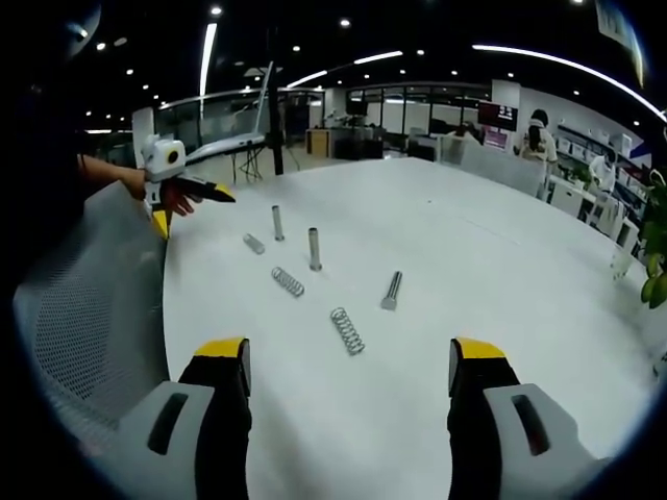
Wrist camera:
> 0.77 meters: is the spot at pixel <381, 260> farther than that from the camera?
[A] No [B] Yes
A
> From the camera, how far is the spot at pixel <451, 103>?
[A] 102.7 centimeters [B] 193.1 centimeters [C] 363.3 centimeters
C
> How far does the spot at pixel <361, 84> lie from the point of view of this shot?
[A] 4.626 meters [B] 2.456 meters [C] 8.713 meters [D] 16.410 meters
A
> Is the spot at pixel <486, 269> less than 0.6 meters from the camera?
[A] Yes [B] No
A
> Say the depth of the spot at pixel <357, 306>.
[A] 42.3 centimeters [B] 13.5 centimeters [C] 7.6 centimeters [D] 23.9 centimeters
D
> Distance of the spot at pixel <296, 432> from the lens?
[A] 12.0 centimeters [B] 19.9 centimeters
A
